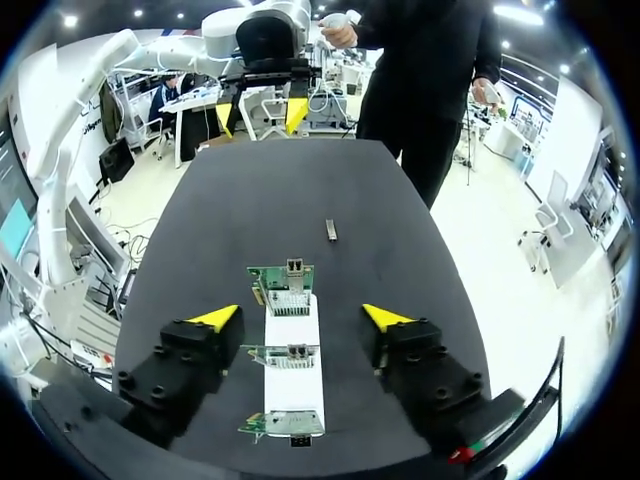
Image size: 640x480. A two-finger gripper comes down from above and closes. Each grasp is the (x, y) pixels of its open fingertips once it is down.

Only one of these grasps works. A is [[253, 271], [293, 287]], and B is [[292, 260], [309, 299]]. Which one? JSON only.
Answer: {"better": "B", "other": "finger_hits_object"}

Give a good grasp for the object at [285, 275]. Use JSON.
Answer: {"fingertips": [[245, 277], [320, 280]]}

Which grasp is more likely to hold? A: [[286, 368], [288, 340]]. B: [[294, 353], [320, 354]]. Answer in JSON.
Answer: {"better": "A", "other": "finger_hits_object"}

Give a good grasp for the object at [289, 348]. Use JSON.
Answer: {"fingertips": [[285, 338], [287, 370]]}

